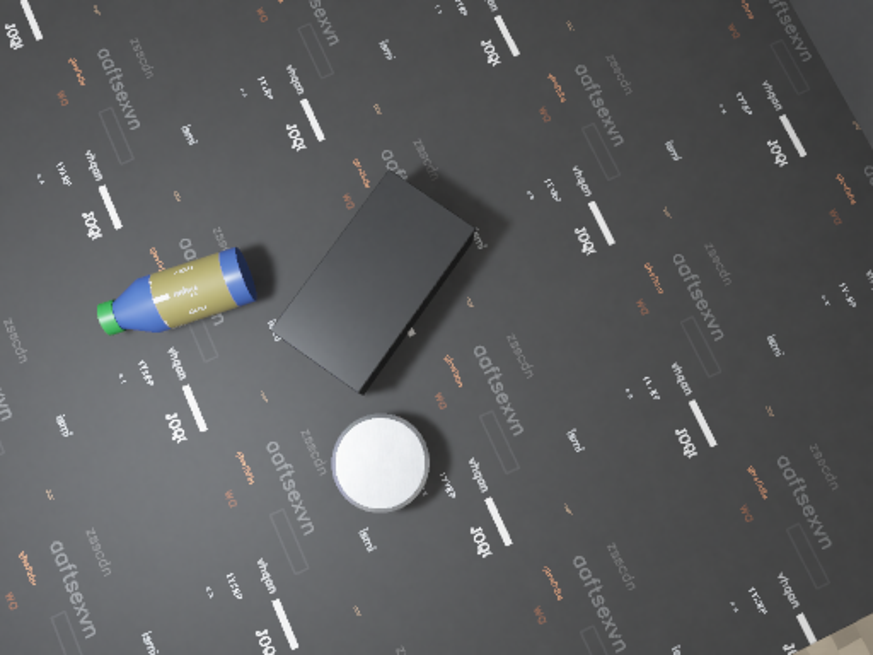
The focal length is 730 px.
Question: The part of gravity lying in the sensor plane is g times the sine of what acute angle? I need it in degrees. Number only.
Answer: 8

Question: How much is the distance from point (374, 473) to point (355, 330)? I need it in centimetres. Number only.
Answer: 12

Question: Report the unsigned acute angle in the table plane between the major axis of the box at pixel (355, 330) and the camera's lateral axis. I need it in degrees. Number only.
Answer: 55

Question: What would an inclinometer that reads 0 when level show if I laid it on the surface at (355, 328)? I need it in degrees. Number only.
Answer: 0

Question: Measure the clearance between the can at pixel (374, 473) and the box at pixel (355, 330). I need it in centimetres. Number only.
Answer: 2

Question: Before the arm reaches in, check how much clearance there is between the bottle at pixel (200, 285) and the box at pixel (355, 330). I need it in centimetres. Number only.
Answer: 3

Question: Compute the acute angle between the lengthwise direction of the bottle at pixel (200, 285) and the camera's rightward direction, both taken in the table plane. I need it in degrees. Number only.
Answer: 19

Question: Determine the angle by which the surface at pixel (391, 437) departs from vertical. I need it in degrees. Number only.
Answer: 90

